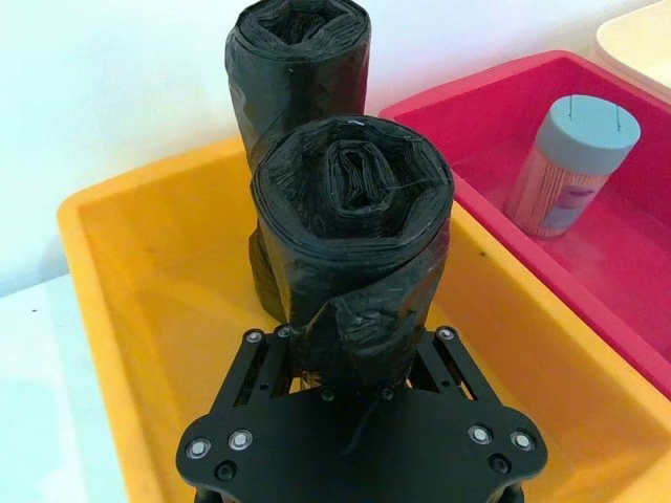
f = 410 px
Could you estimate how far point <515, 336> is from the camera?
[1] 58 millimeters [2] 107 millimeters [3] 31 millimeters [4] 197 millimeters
4
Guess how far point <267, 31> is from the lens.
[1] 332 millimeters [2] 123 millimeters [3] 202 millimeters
2
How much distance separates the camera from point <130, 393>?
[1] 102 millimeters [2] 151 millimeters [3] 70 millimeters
2
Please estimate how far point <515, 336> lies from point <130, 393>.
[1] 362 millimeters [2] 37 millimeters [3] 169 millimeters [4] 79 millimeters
3
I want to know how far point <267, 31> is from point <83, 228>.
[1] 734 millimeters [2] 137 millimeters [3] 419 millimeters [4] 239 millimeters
2
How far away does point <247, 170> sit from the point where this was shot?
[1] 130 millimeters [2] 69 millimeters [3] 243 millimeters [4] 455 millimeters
3
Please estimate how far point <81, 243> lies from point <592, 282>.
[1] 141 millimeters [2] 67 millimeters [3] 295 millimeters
3
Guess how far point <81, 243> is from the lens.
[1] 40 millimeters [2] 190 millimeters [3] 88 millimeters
2
